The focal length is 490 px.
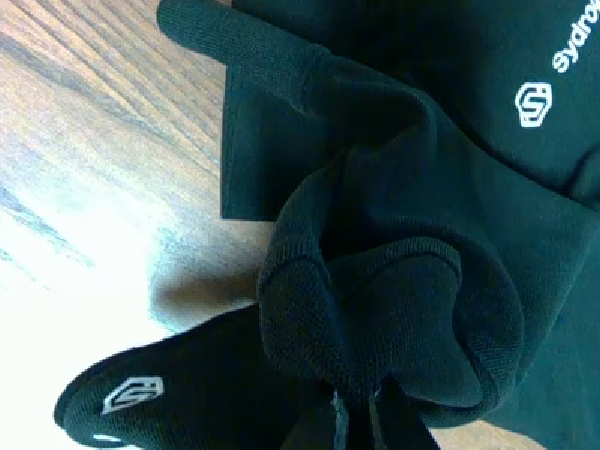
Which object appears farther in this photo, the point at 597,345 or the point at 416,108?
the point at 597,345

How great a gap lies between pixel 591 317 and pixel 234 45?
249 mm

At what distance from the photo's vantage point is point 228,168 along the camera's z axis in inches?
9.59

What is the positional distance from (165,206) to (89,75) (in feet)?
0.23

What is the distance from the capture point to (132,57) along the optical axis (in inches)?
9.41

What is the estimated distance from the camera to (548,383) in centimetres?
26.7

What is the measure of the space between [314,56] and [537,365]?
0.21m

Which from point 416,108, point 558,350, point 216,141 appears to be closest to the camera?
point 416,108

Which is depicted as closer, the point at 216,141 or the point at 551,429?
the point at 216,141

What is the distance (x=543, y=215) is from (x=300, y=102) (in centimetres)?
14.3

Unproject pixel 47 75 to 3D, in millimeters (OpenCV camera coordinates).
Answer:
(-113, -67, 233)

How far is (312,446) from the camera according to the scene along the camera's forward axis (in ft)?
0.21

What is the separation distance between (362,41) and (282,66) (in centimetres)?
5.3

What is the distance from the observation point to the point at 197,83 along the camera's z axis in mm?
244

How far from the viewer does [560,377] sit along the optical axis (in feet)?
0.88

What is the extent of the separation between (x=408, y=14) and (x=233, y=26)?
0.304ft

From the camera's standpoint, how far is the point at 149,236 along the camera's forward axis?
24.2 cm

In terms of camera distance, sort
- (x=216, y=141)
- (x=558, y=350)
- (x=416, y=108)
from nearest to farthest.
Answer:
1. (x=416, y=108)
2. (x=216, y=141)
3. (x=558, y=350)

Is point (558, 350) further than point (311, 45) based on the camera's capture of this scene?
Yes

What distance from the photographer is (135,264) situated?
24.1 cm

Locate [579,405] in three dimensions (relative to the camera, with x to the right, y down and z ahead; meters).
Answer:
(0.166, 0.108, 0.270)

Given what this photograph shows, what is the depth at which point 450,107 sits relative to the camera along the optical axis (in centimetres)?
25.1

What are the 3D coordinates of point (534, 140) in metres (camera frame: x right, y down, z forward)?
(0.130, -0.047, 0.256)
